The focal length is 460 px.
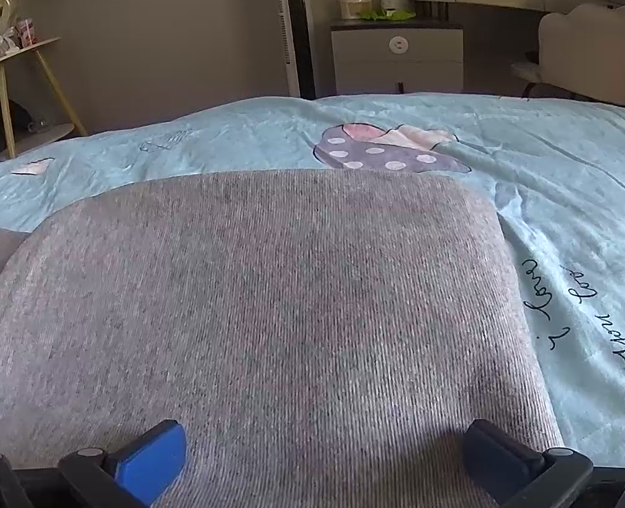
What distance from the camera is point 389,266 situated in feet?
0.608

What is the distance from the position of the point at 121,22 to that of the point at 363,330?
6.421 feet

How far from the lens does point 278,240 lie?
0.667ft

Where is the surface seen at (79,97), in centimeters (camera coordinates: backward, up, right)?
(-178.5, 72.7, -102.6)

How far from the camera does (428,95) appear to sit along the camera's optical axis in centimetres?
51.5

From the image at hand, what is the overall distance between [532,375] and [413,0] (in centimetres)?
156.2

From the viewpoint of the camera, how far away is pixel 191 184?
242mm

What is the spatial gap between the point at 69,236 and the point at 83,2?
192.4cm

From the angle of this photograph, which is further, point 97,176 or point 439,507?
point 97,176

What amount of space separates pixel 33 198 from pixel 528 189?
1.521ft

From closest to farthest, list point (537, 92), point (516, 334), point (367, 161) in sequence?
point (516, 334) < point (367, 161) < point (537, 92)

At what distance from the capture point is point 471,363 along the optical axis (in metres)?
0.151

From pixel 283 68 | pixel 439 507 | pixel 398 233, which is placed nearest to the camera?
pixel 439 507

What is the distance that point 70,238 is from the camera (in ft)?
0.732

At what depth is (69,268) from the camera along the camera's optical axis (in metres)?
0.208

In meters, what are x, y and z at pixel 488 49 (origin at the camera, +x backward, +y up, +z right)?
(-1.335, 0.688, 0.563)

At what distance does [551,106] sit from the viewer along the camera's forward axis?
0.478m

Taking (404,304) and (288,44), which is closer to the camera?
(404,304)

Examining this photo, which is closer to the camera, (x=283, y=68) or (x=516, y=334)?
(x=516, y=334)

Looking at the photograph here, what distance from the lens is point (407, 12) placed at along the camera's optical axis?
136.2 cm

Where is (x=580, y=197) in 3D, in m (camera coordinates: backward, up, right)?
(-0.296, 0.047, 0.194)

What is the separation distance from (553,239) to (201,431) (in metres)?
0.230

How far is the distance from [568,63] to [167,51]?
1.461 metres
